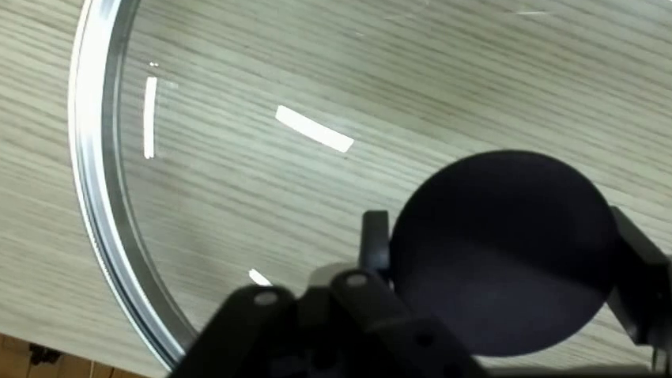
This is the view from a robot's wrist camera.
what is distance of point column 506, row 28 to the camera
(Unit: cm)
21.4
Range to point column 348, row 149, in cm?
23.8
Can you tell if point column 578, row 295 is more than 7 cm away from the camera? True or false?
True
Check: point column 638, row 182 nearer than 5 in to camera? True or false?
False
